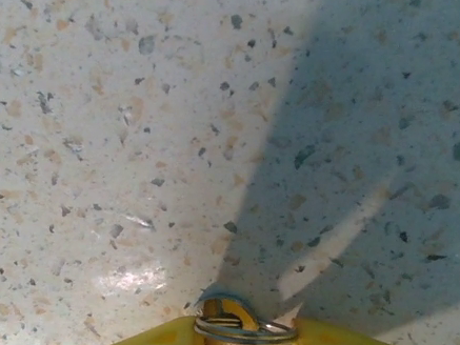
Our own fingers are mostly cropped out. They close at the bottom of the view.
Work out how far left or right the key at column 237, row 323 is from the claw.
2 mm to the left
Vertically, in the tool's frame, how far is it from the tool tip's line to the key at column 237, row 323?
5 mm up
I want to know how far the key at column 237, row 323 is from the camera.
91 mm
